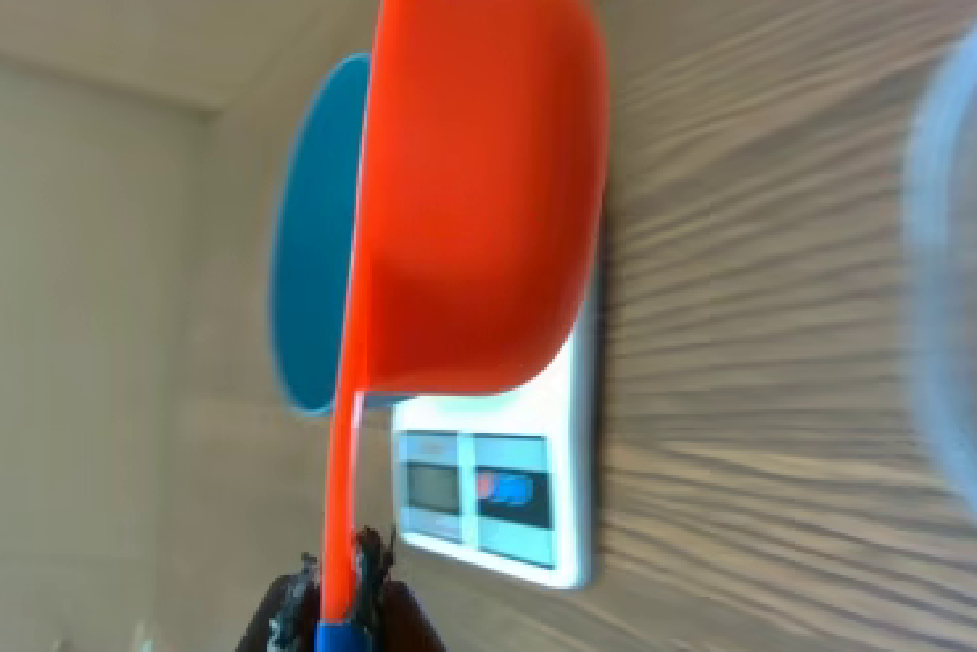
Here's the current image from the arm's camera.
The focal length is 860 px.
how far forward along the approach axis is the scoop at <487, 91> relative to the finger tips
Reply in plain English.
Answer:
For the fingertips to be even with the scoop at <487, 91>, the arm must advance 0.029 meters.
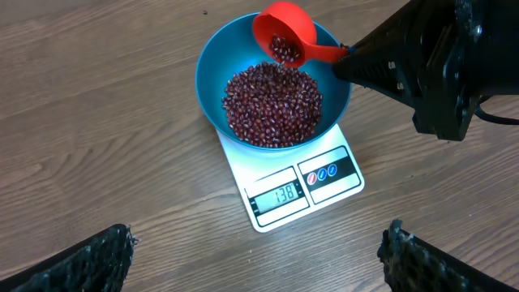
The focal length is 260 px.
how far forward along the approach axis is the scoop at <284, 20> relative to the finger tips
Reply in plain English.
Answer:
For the fingertips to be even with the scoop at <284, 20>, the arm must advance 0.182 meters.
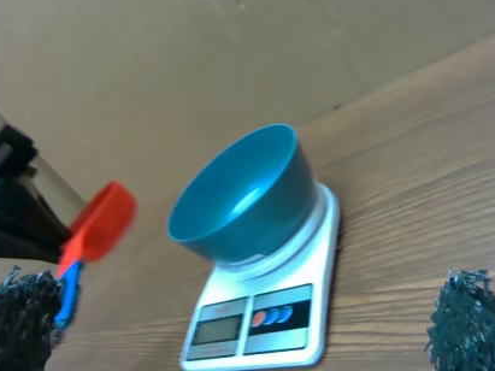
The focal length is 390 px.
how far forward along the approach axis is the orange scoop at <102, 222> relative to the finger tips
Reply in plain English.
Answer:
For the fingertips to be even with the orange scoop at <102, 222>, the arm must advance 0.142 meters.
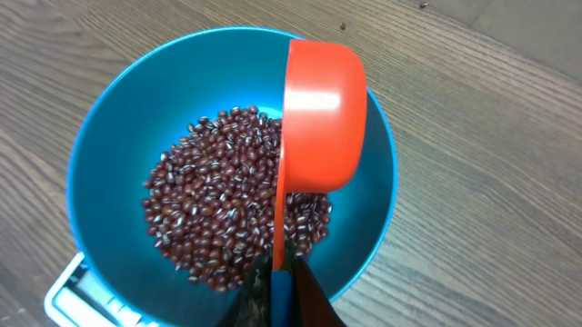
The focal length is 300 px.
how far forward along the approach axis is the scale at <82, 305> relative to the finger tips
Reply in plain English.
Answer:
For the fingertips to be even with the scale at <82, 305>, the arm must advance 0.070 meters.
